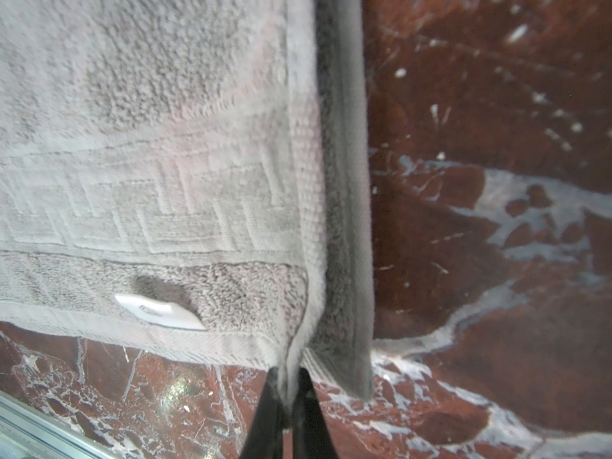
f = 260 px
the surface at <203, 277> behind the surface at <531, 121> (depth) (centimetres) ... 2.7
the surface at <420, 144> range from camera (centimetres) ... 7.9
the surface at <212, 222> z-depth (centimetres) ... 9.1
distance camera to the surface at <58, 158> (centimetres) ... 9.3
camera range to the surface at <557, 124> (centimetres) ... 7.1
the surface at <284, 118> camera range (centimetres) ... 7.4
